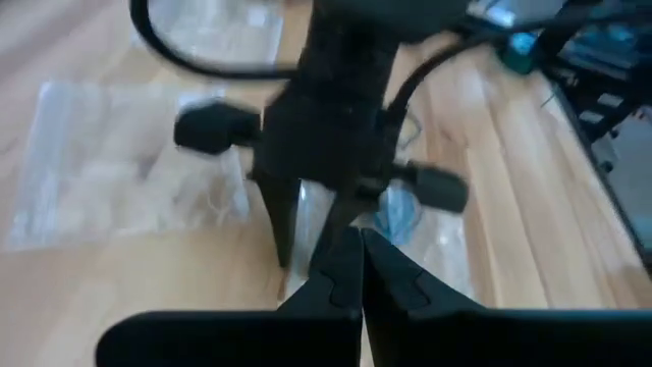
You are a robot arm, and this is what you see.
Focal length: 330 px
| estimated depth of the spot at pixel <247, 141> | 8.1 inches |
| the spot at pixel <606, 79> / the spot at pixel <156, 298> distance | 30.7 inches |
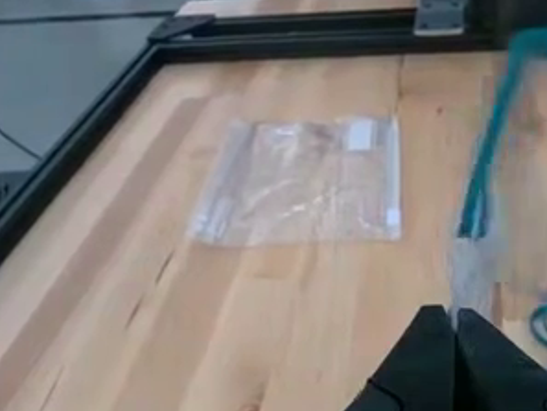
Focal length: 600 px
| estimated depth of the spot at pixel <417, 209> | 16.7 inches |
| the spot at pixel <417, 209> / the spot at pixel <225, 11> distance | 17.7 inches |
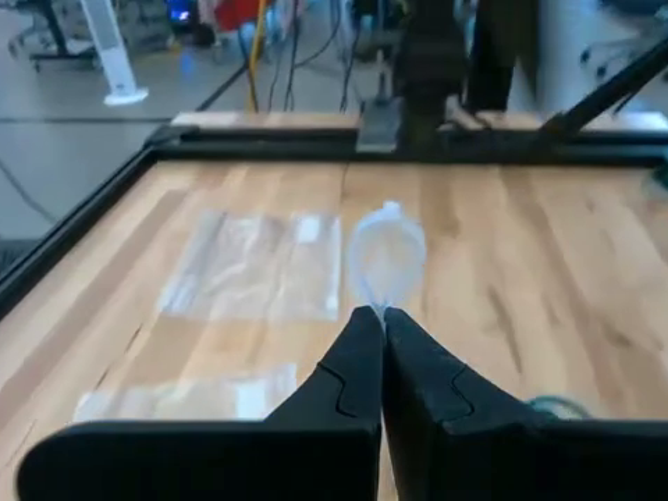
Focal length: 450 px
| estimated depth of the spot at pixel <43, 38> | 154.6 inches |
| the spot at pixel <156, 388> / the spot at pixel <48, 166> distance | 98.6 inches |
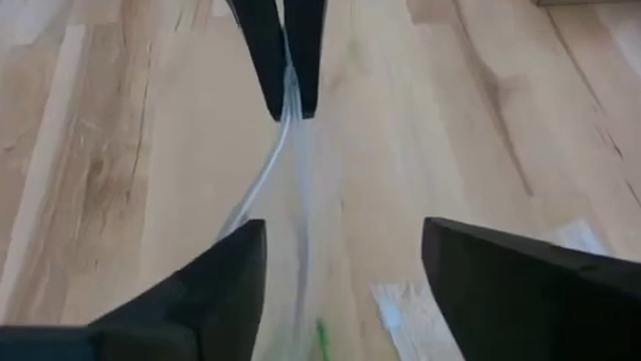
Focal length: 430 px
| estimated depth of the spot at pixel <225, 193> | 11.8 inches |
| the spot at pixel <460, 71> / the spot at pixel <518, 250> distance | 12.3 inches |
